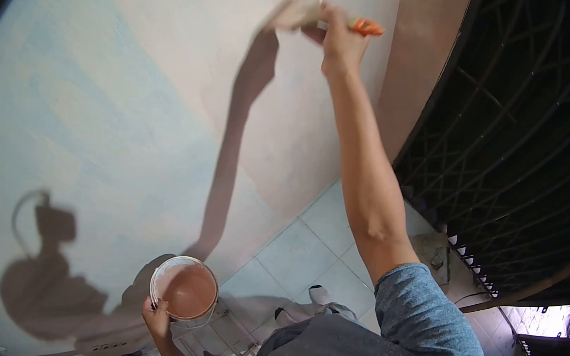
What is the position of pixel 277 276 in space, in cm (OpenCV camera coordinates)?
(-4.8, 62.1, 129.0)

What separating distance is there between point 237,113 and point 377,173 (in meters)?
0.320

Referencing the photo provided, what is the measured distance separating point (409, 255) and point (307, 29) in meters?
0.373

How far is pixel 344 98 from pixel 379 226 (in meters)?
0.187

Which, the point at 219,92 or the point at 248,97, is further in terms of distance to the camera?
the point at 248,97

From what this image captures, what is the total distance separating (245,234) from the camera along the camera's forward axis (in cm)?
95.6

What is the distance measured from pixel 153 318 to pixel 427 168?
4.334 ft

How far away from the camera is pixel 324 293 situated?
1.176 meters

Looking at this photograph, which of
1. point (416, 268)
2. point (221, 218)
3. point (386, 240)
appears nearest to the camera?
point (416, 268)

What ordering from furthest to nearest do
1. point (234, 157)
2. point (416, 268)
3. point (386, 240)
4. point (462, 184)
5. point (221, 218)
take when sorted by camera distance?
point (462, 184), point (221, 218), point (234, 157), point (386, 240), point (416, 268)

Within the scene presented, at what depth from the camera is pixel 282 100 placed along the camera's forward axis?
20.72 inches

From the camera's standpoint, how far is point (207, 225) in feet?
2.185

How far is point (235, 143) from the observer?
1.703 feet

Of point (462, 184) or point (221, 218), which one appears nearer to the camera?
point (221, 218)

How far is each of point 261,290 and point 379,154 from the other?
1261 mm

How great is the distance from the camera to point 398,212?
28.2cm

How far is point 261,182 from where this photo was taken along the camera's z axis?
0.750 metres

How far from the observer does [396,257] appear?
231 millimetres

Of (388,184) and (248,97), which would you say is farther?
(248,97)

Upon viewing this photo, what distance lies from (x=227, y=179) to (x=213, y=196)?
0.064 meters

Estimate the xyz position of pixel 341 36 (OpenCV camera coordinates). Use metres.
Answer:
(0.076, -0.196, 0.247)

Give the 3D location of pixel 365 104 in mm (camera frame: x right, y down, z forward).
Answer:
(111, -102, 275)

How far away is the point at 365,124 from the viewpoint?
27.7cm
